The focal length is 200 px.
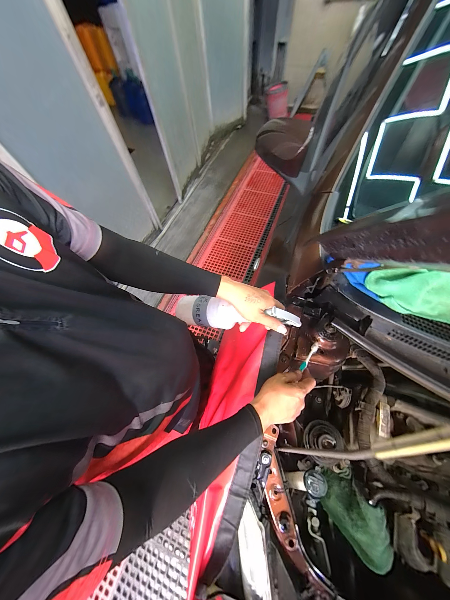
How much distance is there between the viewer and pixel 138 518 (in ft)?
0.796

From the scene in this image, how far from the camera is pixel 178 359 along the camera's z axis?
38.0 cm

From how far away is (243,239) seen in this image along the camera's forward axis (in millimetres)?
1804

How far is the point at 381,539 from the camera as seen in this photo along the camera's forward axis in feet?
1.451

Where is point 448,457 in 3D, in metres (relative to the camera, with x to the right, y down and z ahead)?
(0.528, 0.373, 0.463)

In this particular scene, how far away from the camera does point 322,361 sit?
520mm

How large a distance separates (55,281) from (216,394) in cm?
49.7

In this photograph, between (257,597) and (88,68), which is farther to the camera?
(88,68)

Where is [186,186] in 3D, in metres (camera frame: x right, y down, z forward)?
(-0.417, -1.217, 2.099)

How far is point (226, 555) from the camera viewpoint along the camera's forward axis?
376mm

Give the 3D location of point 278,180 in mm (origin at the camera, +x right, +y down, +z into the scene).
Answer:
(542, -1200, 1967)

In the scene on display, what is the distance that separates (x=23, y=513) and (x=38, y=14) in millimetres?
1609

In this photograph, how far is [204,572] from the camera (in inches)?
14.42

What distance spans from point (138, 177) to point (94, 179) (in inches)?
11.37

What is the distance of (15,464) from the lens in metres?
0.139

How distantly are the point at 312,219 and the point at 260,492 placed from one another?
74.8 cm

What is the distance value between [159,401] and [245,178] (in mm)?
2482

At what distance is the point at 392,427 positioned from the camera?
51.1cm

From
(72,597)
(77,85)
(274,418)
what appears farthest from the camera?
(77,85)

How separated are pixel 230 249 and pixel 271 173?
1.080 metres

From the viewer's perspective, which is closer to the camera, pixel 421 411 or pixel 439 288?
pixel 439 288

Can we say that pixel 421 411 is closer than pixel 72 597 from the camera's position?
No

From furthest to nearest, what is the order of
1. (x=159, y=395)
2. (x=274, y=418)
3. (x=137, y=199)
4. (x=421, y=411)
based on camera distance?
1. (x=137, y=199)
2. (x=421, y=411)
3. (x=274, y=418)
4. (x=159, y=395)
